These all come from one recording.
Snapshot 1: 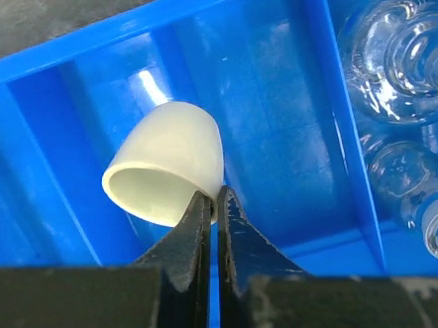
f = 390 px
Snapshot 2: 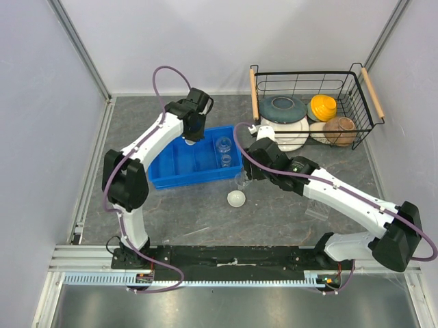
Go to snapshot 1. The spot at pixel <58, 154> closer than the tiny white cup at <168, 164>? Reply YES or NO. NO
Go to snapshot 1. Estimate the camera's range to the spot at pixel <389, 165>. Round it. 25 centimetres
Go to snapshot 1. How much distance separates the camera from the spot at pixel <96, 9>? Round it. 24 centimetres
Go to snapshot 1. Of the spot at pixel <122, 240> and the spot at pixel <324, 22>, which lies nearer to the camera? the spot at pixel <324, 22>
